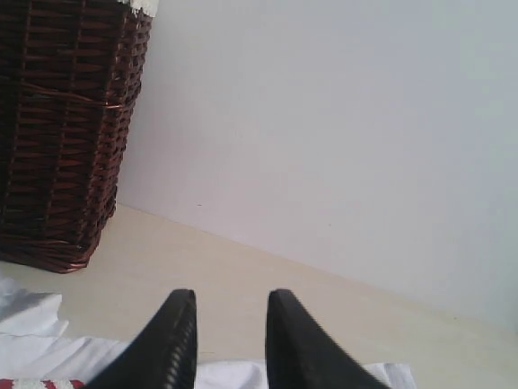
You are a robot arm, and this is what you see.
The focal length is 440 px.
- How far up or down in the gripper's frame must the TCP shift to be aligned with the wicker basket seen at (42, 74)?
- 38 mm up.
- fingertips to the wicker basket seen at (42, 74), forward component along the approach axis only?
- 321 mm.
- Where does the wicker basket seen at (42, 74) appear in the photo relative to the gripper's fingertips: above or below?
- Above.
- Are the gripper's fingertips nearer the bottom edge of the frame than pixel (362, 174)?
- Yes.
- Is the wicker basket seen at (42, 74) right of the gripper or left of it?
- Left.
